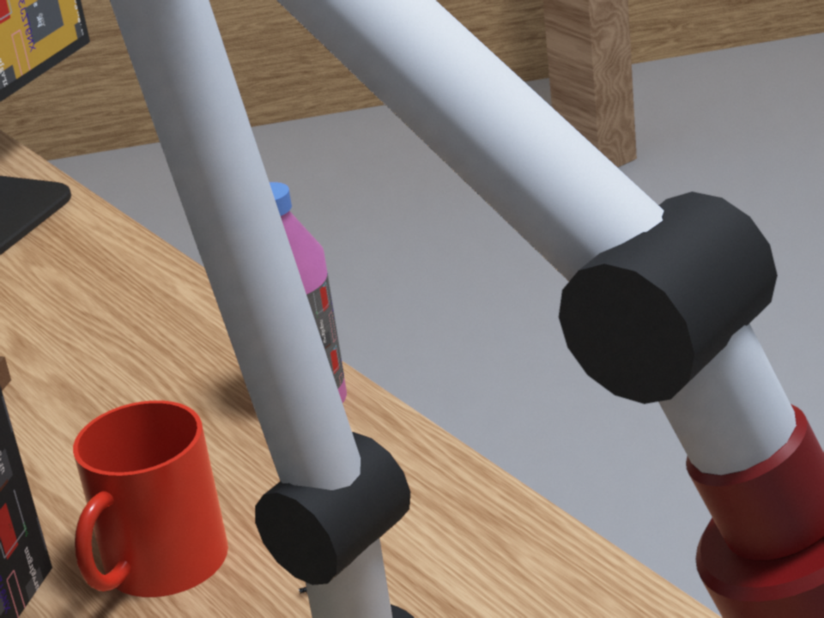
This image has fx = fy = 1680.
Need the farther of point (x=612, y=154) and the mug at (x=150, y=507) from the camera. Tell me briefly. The more distant is point (x=612, y=154).
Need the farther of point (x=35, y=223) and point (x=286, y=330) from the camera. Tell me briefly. The more distant is point (x=35, y=223).
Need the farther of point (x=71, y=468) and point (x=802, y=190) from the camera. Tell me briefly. The more distant is point (x=802, y=190).
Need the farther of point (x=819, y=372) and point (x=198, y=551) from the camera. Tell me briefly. The more distant is point (x=819, y=372).
